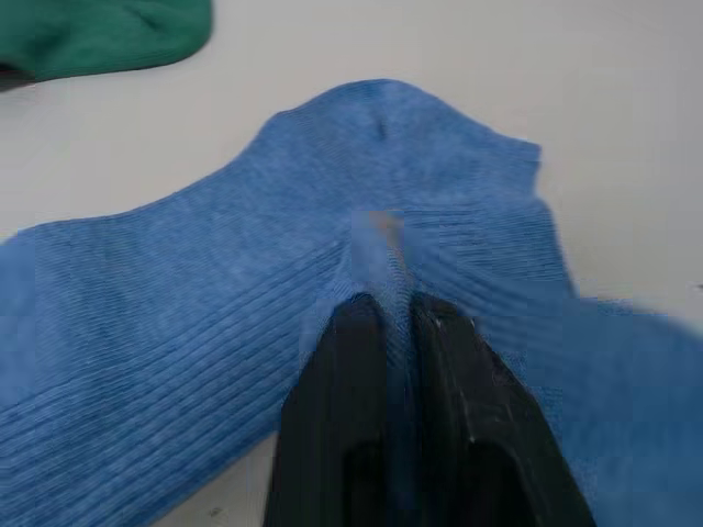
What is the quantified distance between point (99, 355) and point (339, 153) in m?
0.087

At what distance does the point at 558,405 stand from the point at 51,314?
0.117 meters

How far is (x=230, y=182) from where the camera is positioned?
5.13 inches

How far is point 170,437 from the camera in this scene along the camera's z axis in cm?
9.1

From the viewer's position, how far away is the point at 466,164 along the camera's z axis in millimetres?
140

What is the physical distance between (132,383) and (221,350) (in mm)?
20

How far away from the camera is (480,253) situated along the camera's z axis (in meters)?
0.120

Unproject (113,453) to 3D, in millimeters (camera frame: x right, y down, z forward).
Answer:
(-48, 39, 87)

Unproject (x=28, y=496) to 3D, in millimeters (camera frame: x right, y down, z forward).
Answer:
(-61, 44, 81)

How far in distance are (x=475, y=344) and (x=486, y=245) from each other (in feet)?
0.181

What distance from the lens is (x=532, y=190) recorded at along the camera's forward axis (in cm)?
13.8

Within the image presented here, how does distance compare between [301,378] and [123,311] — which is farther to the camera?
[123,311]

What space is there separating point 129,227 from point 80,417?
0.053 m

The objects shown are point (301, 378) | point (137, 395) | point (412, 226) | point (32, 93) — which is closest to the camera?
point (301, 378)

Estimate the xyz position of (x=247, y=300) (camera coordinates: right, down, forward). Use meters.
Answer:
(-0.025, 0.009, 0.106)

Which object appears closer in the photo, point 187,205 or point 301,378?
point 301,378

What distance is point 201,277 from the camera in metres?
0.113

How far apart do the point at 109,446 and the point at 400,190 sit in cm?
9.8

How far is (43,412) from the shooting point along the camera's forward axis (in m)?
0.087

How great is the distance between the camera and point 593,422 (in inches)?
3.61

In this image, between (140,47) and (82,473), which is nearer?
(82,473)

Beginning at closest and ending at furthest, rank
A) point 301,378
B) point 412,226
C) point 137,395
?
point 301,378, point 137,395, point 412,226

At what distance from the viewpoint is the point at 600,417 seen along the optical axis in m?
0.092
